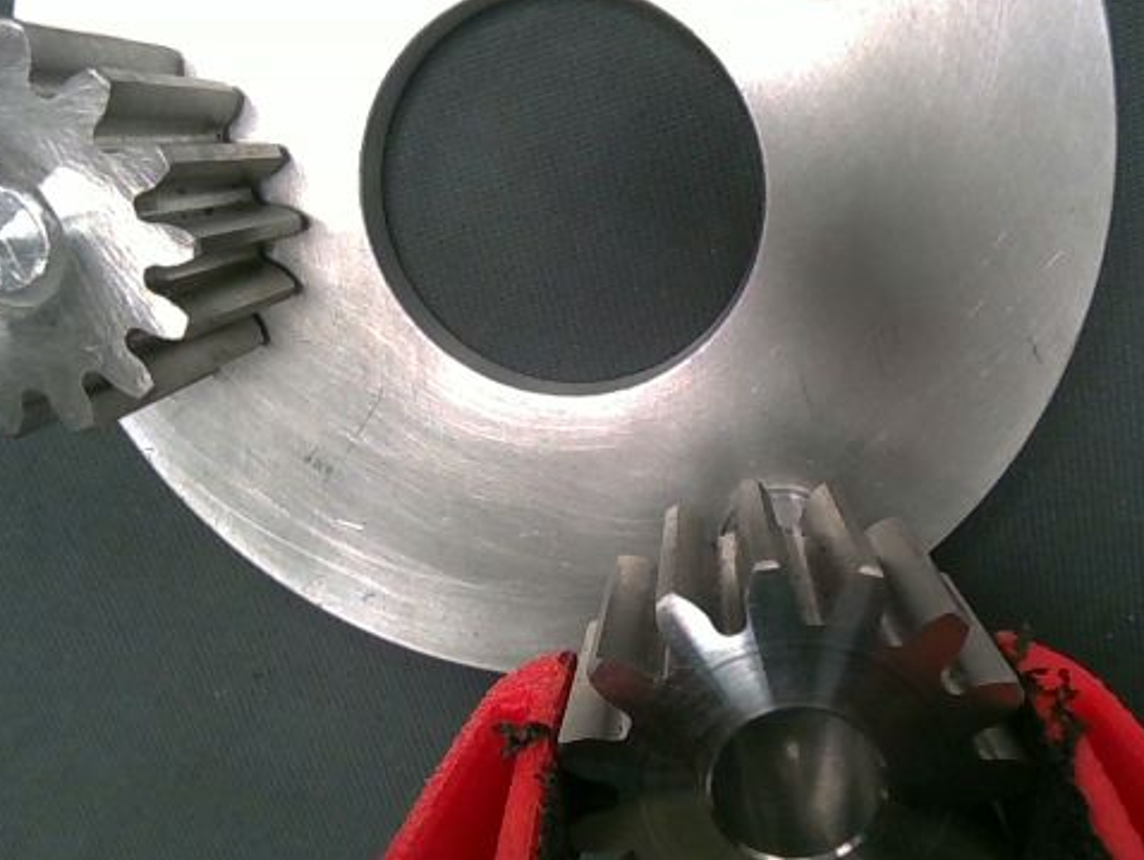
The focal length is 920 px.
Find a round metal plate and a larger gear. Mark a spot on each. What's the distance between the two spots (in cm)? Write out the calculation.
Round metal plate: pixel (439, 501), depth ≈ 12.9 cm
Larger gear: pixel (99, 274), depth ≈ 9.4 cm
Difference across the image ≈ 3.6 cm
Depth difference = 12.9 - 9.4 = 3.5 cm
Straight-line distance = √(difference across the image² + depth difference²) = √(3.6² + 3.5²) = 5.0 cm
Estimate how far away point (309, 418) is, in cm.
12.5
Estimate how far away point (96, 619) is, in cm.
14.0
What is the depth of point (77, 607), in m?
0.139
